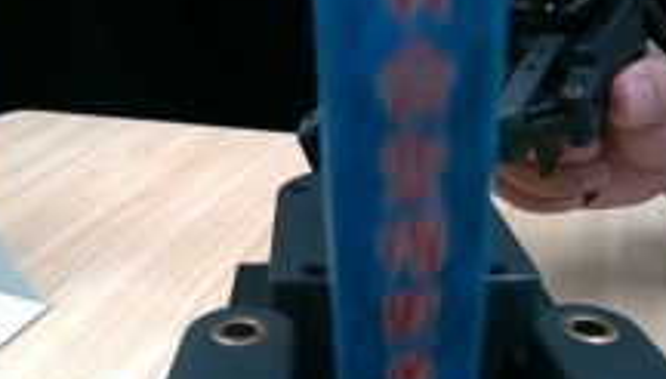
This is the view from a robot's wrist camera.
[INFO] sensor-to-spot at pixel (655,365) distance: 0.068 meters
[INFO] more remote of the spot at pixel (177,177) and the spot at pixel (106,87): the spot at pixel (106,87)
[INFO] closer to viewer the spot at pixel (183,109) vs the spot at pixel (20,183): the spot at pixel (20,183)
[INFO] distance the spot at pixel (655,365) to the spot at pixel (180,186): 0.437 meters
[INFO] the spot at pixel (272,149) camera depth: 0.539 meters
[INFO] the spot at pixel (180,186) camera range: 0.480 meters
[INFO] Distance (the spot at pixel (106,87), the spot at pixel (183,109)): 0.164 meters
